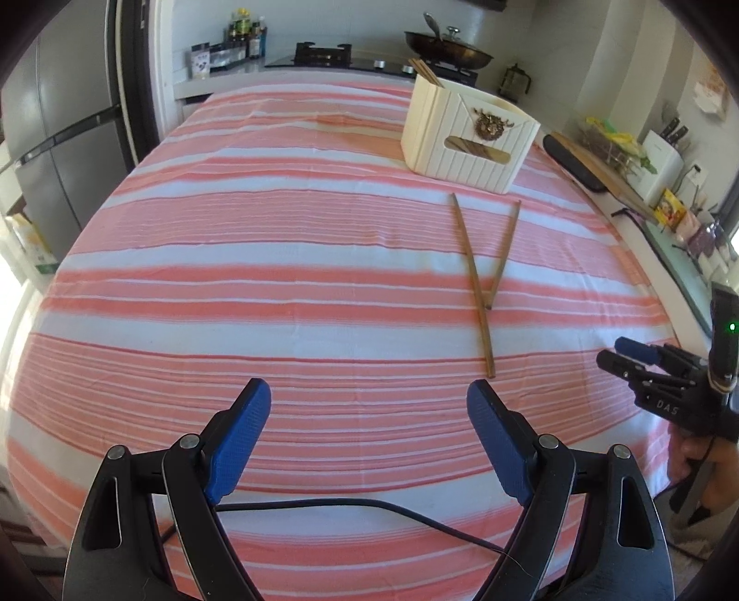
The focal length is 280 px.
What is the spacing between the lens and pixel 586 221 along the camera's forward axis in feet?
1.26

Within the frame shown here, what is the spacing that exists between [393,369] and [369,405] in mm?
29

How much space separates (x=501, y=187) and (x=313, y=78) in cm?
54.2

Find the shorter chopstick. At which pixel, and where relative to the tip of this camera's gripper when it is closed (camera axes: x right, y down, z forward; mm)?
(505,253), offset (147, -91, 142)

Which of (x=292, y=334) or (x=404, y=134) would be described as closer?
(x=292, y=334)

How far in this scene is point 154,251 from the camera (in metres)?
0.20

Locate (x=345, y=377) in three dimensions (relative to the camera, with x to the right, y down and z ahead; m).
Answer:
(-0.013, 0.044, 0.172)

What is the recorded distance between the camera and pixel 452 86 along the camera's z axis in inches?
12.79

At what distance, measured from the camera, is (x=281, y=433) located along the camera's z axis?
145mm

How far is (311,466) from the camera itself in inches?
5.39

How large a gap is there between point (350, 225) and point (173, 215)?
7.41 inches

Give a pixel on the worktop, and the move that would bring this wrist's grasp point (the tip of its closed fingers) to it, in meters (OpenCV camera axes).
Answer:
(231, 287), offset (-0.102, -0.049, 0.067)

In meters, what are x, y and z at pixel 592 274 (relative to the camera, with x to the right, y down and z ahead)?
(0.305, -0.043, 0.296)

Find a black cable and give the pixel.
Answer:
[370,504]

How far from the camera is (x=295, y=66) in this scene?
0.58m

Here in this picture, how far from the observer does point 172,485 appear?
0.158 feet

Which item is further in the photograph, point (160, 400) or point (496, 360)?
point (496, 360)

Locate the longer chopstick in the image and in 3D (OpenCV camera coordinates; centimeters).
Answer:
(474, 277), at (9.6, -2.5, 24.0)

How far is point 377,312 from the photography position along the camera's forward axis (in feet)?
0.67

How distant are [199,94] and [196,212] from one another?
617mm

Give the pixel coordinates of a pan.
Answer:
(447, 48)

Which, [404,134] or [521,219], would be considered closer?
[521,219]

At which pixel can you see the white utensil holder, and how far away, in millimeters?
(462, 143), 301 millimeters
